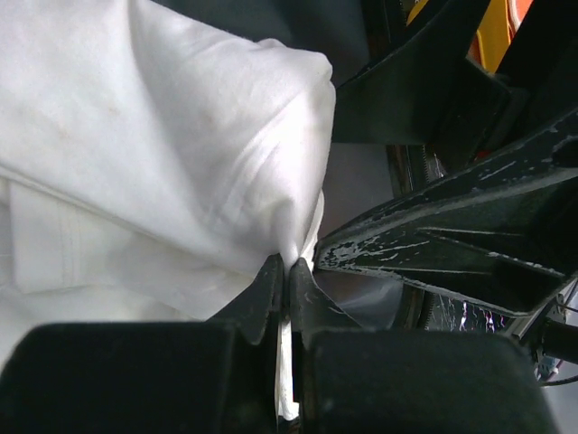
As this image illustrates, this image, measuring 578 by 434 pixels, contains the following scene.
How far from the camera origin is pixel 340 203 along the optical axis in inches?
10.69

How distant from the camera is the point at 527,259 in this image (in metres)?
0.116

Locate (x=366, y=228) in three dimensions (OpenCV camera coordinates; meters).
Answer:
(0.026, 0.003, 0.119)

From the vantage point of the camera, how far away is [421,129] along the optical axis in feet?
0.652

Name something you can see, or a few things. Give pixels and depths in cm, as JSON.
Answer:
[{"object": "white garment", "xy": [163, 136], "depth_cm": 15.8}]

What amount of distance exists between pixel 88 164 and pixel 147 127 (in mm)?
32

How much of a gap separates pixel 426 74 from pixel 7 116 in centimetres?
19.2

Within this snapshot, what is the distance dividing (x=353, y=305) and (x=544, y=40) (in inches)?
7.54

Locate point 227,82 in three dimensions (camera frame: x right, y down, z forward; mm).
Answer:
(-26, -57, 144)

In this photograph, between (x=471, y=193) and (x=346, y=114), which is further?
(x=346, y=114)

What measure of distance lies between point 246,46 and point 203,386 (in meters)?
0.150

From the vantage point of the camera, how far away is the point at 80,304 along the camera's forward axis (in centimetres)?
19.0

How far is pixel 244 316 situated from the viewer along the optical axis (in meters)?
0.083

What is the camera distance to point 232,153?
0.487 feet

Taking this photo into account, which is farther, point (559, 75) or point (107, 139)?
point (107, 139)

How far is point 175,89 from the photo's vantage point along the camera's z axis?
0.494 ft

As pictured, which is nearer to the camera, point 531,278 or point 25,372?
point 25,372

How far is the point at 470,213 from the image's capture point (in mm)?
112
